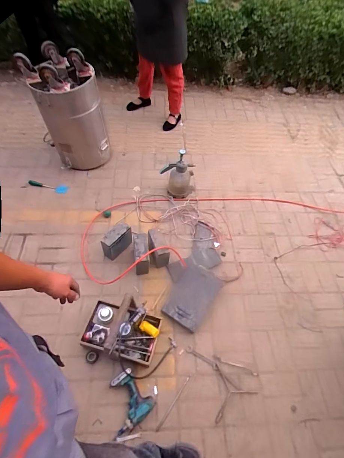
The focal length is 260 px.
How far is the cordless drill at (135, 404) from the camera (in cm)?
115.3
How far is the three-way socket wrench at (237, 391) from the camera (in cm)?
123.8
